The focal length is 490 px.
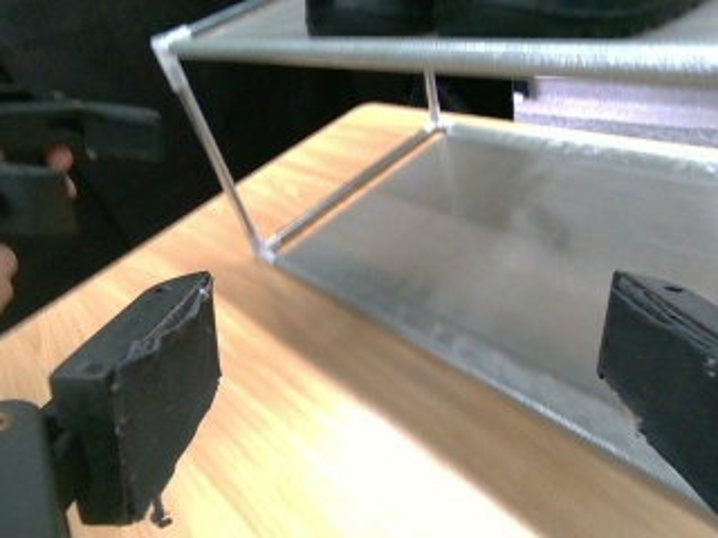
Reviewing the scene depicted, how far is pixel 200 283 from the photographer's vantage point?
0.294 ft

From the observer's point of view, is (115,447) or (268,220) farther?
(268,220)

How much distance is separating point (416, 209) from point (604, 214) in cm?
15.8

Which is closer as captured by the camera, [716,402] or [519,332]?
[716,402]

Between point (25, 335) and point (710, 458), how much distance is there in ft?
1.84

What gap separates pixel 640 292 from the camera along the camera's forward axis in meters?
0.08

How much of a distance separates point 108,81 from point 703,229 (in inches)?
49.31

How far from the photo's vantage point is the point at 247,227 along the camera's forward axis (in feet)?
1.46

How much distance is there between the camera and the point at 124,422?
64 millimetres

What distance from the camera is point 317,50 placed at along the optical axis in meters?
0.23

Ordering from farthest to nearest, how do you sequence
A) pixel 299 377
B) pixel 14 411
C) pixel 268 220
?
pixel 268 220 > pixel 299 377 > pixel 14 411

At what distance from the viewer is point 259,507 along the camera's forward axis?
27.5 cm

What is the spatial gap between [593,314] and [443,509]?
0.15 meters

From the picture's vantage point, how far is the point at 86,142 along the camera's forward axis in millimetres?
258

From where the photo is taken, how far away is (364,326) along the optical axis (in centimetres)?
35.9

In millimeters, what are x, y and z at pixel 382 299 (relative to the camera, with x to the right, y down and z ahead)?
(18, 23, 371)

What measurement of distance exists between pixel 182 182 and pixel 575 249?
4.035 ft

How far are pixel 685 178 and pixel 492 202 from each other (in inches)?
5.84

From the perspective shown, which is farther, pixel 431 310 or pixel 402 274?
pixel 402 274

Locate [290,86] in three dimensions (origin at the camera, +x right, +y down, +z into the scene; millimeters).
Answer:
(-206, -554, 1477)

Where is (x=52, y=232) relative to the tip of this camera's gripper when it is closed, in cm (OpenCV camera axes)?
(-11.9, -2.0, 6.1)

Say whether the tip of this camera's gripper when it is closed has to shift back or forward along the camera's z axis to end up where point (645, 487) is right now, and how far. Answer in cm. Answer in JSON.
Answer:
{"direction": "forward", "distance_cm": 11.3}

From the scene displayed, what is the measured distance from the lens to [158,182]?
133.1 centimetres

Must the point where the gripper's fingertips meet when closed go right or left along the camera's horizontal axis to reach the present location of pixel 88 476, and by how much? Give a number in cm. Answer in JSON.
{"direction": "left", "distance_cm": 4.7}

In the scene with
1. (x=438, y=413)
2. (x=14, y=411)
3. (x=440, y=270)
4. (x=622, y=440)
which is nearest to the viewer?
(x=14, y=411)

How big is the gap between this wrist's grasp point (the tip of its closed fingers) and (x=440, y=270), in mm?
272

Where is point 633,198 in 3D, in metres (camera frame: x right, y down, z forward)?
(0.215, -0.055, 0.376)
